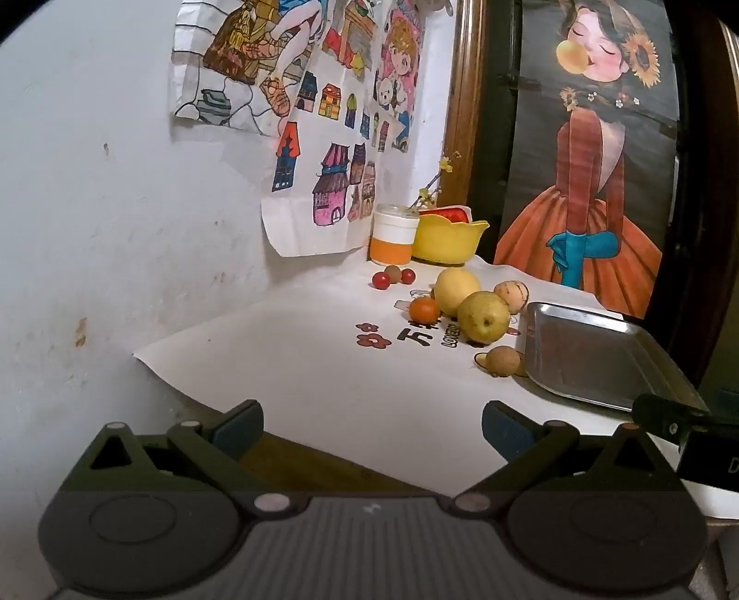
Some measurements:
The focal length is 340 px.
Prompt: Give me the width of the round fruit seen at x=425, y=310, please.
1. 0.076 m
2. 0.022 m
3. 0.050 m
4. 0.034 m
Response: 4. 0.034 m

Prompt: Which is closer to where the photo was taken from, the small tomatoes seen at x=382, y=279 or the round fruit seen at x=425, y=310?
1. the small tomatoes
2. the round fruit
Response: 2. the round fruit

Prompt: What's the length of the vector from the small tomatoes seen at x=382, y=279 to the round fruit seen at x=425, y=310?
1. 0.072 m
2. 0.042 m
3. 0.123 m
4. 0.024 m
Response: 3. 0.123 m

